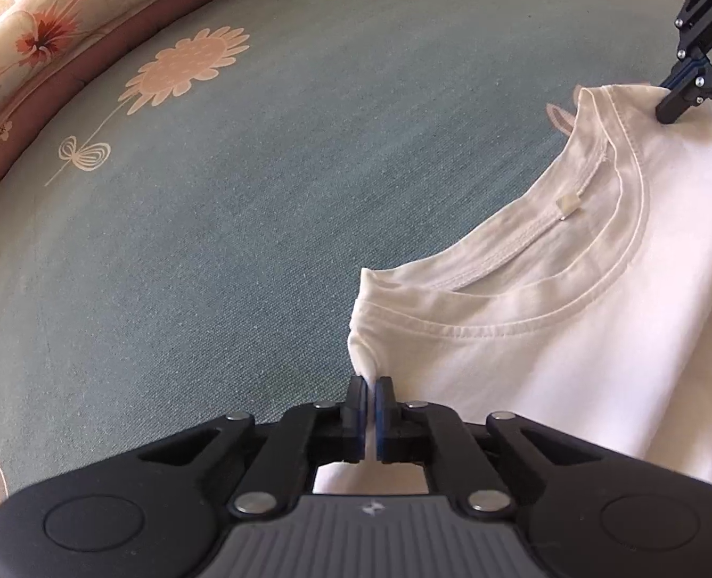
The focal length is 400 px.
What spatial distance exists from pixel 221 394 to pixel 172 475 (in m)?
0.119

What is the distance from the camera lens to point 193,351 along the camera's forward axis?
191 millimetres

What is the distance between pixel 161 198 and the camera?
24.6 centimetres

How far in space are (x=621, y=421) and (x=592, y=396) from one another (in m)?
0.017

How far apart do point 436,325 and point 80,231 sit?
0.901ft

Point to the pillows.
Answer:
(30, 55)

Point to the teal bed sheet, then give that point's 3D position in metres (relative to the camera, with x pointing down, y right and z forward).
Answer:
[217,199], at (-0.056, -0.087, 0.233)

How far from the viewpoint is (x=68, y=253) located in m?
0.250

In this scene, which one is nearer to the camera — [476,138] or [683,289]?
[683,289]

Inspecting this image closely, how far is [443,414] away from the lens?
0.325ft

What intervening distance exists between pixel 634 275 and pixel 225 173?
244 mm

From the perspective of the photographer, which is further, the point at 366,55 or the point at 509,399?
the point at 366,55

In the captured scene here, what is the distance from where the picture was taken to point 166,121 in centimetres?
28.9

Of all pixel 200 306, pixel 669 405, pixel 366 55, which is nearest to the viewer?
pixel 669 405

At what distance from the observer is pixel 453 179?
0.676ft

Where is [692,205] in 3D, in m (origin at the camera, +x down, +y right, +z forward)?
(-0.049, 0.192, 0.163)

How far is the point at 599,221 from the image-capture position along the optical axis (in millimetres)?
175

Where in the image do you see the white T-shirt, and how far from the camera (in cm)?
(616,337), 14.4 cm

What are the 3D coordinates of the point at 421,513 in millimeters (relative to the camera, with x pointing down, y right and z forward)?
(38, 11, 58)

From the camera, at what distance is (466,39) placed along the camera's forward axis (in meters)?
0.261
